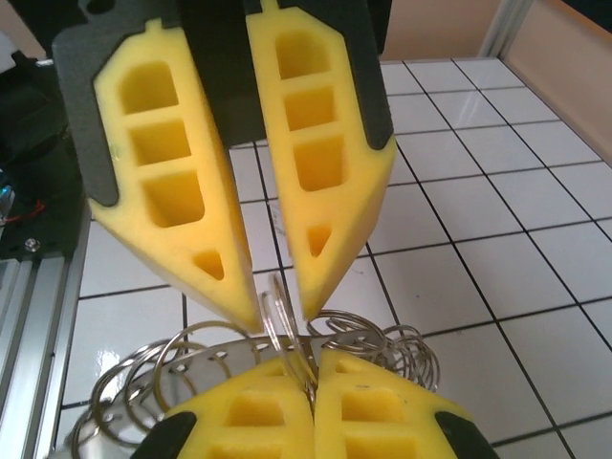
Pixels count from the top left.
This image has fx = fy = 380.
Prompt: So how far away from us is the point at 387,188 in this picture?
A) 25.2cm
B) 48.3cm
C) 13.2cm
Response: B

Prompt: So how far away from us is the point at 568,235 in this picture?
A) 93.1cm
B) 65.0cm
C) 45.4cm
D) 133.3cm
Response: C

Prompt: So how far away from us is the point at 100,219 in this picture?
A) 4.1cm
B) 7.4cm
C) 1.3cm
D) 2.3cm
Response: B

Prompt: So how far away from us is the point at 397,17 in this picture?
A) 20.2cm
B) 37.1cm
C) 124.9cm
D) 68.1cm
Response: D

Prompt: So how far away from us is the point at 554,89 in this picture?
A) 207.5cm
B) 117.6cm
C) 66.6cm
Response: C

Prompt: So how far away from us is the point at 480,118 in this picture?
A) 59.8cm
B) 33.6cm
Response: A

